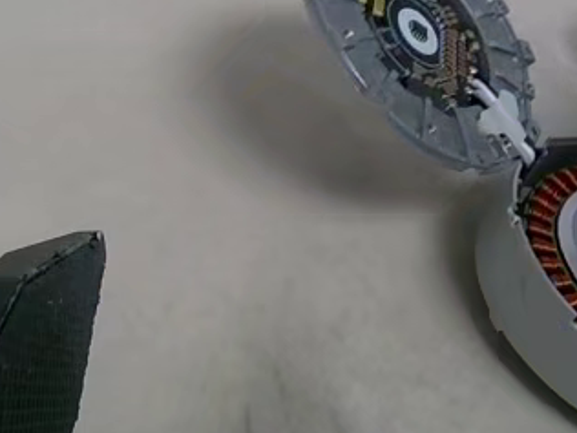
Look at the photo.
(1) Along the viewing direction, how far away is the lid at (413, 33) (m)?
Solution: Maybe 0.167 m.
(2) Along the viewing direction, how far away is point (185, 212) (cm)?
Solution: The depth is 15.9 cm.
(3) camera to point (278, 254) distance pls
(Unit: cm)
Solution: Roughly 15.9 cm.
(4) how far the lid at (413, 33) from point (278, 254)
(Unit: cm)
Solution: approx 5.9 cm
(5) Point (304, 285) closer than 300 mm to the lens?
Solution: Yes
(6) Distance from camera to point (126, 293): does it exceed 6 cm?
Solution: Yes
